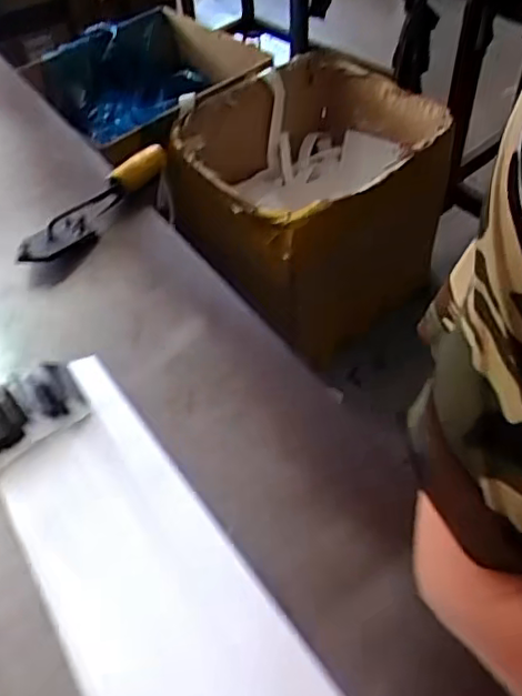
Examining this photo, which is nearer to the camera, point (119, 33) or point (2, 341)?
point (2, 341)

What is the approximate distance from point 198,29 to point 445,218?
86.6 centimetres

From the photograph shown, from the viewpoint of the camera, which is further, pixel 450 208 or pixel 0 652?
pixel 450 208

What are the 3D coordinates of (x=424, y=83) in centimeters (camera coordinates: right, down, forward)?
(39.1, -63.1, 156.0)

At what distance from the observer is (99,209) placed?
2.900 feet

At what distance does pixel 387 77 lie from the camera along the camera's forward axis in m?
1.55

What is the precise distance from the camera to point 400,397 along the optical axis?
65.02 inches

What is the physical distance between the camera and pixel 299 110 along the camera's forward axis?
1.67 meters

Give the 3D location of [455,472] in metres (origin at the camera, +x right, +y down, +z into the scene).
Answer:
(0.084, 0.053, 0.288)

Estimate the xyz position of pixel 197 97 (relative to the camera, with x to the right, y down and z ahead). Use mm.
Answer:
(-143, -561, 1474)

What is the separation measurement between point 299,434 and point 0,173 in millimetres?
594

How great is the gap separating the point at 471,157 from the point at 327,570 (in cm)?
157.2

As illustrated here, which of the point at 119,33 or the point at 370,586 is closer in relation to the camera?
the point at 370,586

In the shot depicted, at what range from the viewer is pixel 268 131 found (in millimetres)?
1642

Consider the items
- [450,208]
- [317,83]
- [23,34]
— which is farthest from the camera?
[23,34]

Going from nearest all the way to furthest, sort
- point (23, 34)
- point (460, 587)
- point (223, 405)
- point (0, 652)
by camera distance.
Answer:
1. point (460, 587)
2. point (0, 652)
3. point (223, 405)
4. point (23, 34)

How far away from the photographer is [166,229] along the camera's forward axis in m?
0.88

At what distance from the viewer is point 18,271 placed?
2.736 ft

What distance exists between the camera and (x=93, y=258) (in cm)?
85.0

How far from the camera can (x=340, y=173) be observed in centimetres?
182.0

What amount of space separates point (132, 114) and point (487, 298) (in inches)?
64.58

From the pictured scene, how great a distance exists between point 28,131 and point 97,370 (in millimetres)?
494

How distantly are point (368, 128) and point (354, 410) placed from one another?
684 millimetres
